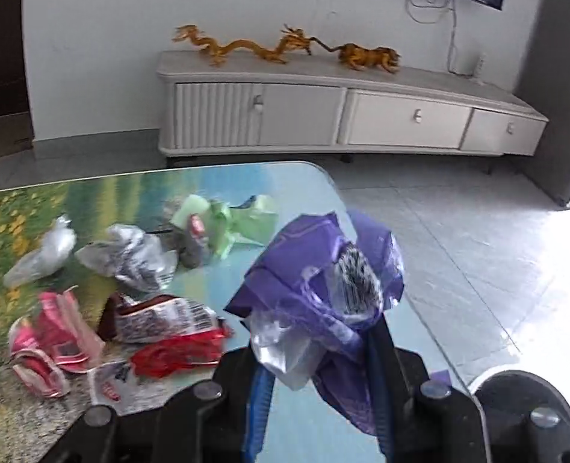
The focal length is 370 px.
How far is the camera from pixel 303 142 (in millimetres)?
1306

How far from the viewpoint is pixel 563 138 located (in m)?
1.46

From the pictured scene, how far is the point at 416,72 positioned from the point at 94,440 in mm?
1690

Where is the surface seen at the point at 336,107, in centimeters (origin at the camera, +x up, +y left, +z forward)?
(43.7, -17.5, 124.5)

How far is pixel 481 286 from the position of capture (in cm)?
103.7

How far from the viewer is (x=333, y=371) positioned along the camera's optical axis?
0.10m

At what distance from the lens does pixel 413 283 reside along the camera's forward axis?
3.366 feet

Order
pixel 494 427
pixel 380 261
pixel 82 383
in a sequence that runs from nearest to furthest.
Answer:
pixel 494 427 < pixel 380 261 < pixel 82 383

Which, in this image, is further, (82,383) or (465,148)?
(465,148)

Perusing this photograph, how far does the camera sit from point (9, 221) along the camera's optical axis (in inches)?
14.51

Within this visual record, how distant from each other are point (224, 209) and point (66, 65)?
4.151 feet

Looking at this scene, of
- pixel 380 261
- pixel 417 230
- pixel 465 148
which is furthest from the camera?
pixel 465 148

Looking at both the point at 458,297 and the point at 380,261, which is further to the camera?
the point at 458,297

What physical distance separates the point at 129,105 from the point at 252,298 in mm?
1455

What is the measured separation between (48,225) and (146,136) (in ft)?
3.75

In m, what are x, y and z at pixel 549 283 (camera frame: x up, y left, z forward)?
(-0.196, -0.945, 1.077)

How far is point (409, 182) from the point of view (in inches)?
58.22

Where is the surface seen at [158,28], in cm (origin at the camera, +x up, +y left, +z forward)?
(72.7, 47.7, 114.5)

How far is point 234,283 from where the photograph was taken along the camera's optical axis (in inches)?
13.58

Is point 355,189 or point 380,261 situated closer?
point 380,261

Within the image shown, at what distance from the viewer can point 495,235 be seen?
1.27m

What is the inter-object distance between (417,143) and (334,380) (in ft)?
4.91

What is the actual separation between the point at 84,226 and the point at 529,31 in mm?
2210
